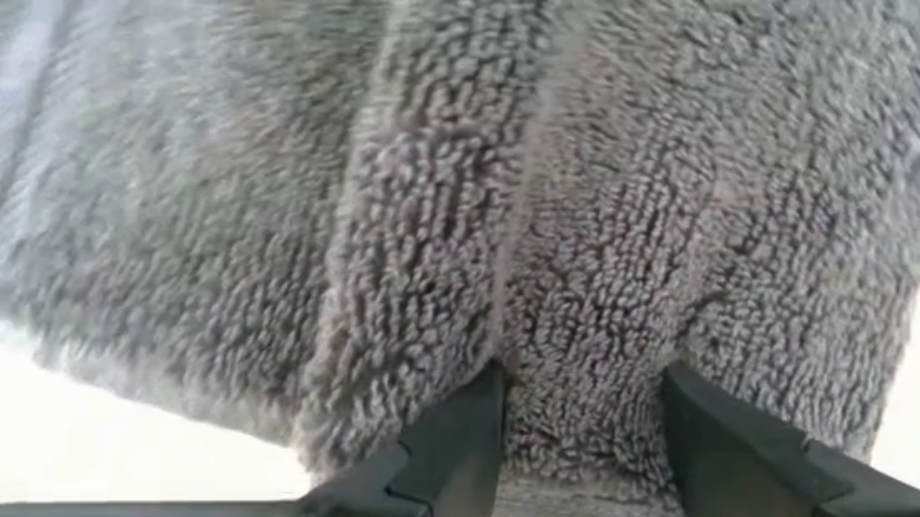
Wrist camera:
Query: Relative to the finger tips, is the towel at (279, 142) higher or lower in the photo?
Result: The towel at (279, 142) is higher in the photo.
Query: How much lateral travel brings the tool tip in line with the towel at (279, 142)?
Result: I'd say 0.060 metres to the left.
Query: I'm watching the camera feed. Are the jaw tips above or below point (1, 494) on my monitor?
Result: The jaw tips appear above point (1, 494) in the picture.
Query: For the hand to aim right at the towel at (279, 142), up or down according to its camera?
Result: The gripper should go up.
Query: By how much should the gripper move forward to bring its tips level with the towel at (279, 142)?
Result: Approx. 0.012 metres.
